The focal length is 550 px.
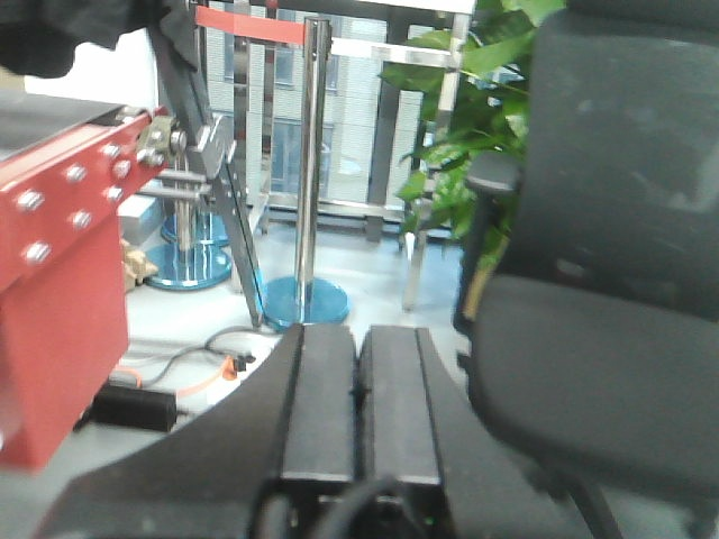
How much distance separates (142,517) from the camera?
6.1 cm

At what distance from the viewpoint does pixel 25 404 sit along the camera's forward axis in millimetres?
573

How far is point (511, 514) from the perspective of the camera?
0.220 feet

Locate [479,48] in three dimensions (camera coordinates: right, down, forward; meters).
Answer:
(0.327, -0.489, 1.406)

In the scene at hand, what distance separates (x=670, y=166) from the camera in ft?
3.379

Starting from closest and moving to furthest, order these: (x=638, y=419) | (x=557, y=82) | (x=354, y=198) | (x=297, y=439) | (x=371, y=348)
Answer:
(x=297, y=439) < (x=371, y=348) < (x=638, y=419) < (x=557, y=82) < (x=354, y=198)

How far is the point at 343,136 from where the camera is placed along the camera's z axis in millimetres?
2253

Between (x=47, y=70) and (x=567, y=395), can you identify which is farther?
(x=567, y=395)

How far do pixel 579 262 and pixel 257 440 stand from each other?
1133mm

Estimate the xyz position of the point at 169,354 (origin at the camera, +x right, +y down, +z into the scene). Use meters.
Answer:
(-0.484, 0.302, 1.487)

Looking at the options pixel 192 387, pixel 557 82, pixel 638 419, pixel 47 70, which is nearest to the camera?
pixel 47 70

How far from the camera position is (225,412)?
0.286 ft

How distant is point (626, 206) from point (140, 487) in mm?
1143

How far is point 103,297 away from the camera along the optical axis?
718mm

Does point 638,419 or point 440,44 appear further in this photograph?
point 440,44

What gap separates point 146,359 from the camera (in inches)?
57.44

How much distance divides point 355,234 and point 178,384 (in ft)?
3.886

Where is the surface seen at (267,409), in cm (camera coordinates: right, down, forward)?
(-1.3, 2.6, 8.7)

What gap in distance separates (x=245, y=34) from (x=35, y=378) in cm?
108.3

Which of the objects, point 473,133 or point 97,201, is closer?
point 97,201

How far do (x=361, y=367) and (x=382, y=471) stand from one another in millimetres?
27

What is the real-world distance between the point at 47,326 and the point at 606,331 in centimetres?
83.3

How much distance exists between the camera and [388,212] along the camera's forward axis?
2.232 meters
